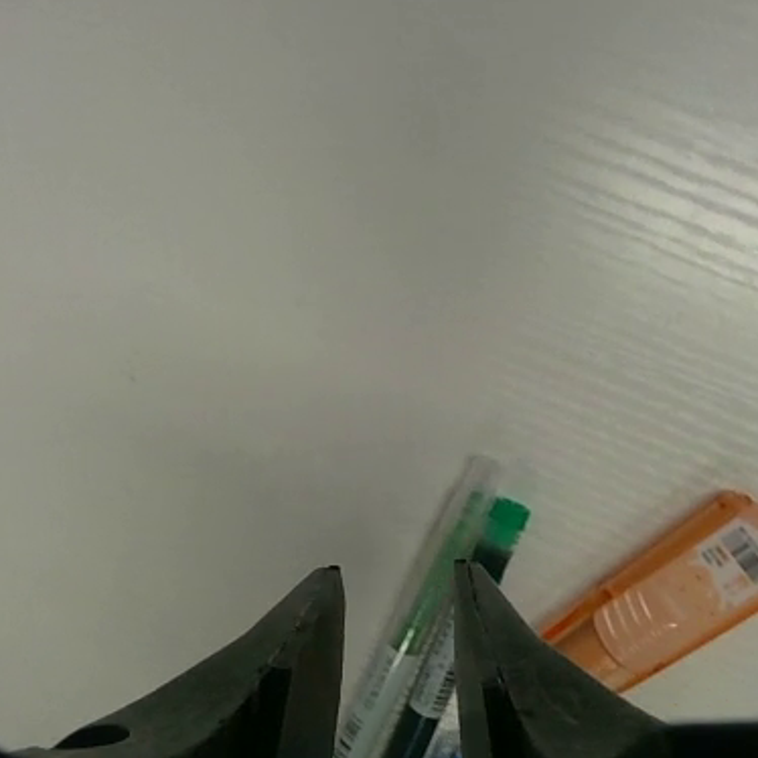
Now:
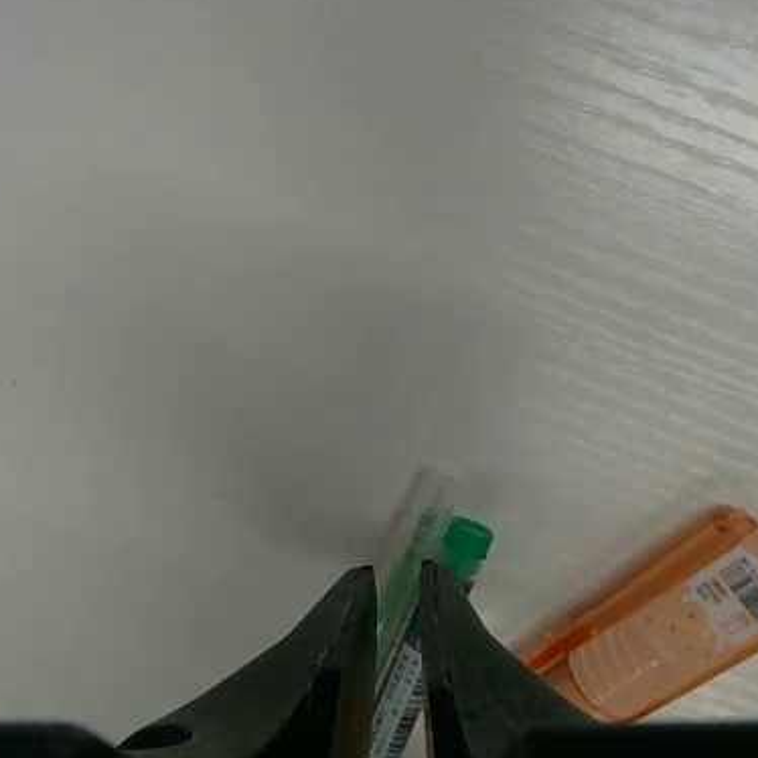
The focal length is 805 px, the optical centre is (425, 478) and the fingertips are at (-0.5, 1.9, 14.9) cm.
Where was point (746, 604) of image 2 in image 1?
[745, 568]
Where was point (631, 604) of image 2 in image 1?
[647, 570]
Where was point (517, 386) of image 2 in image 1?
[552, 386]
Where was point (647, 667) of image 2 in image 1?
[664, 627]
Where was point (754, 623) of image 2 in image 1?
[752, 584]
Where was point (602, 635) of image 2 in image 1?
[623, 595]
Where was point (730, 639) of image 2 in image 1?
[732, 599]
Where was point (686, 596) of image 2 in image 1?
[693, 560]
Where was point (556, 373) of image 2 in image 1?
[584, 377]
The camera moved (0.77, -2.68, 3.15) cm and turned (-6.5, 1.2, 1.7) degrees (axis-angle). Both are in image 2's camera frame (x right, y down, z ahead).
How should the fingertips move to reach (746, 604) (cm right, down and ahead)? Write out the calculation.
Same point in image 1: (745, 568)
Lens distortion: small
With the camera's turn undone = (745, 568) rotated by (6.5, -1.2, -1.7) degrees = (725, 467)
Disparity in y = 467 − 604 = -137 px
Pixels from centre = 467 − 478 = -11 px
Depth = (focal length × move down − pixels from centre × move ahead) ÷ disparity = (805 × (-2.68) − (-11) × 3.15) ÷ (-137) = (-2157.4 − (-34.65)) ÷ (-137) = -2122.75 ÷ (-137) = 15.5 cm
Right of the camera = (x − centre x) × depth ÷ focal length = (746 − 425) × 15.5 ÷ 805 = 6.2 cm
Down from the camera = (y − centre y) × depth ÷ focal length = (604 − 478) × 15.5 ÷ 805 = 2.4 cm
From the fingertips = (right, down, depth) − fingertips = (6.2, 2.4, 15.5) − (-0.5, 1.9, 14.9) = (6.7, 0.5, 0.6) cm
Is that point where the fingertips would close? no
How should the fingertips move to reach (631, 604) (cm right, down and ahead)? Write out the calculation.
Same point in image 1: (647, 570)
Lens distortion: small
With the camera's turn undone = (647, 570) rotated by (6.5, -1.2, -1.7) degrees = (629, 472)
Disparity in y = 472 − 604 = -132 px
Pixels from centre = 472 − 478 = -6 px
Depth = (focal length × move down − pixels from centre × move ahead) ÷ disparity = (805 × (-2.68) − (-6) × 3.15) ÷ (-132) = (-2157.4 − (-18.9)) ÷ (-132) = -2138.5 ÷ (-132) = 16.2 cm
Right of the camera = (x − centre x) × depth ÷ focal length = (631 − 425) × 16.2 ÷ 805 = 4.1 cm
Down from the camera = (y − centre y) × depth ÷ focal length = (604 − 478) × 16.2 ÷ 805 = 2.5 cm
From the fingertips = (right, down, depth) − fingertips = (4.1, 2.5, 16.2) − (-0.5, 1.9, 14.9) = (4.6, 0.6, 1.3) cm
Is that point where the fingertips would close? maybe
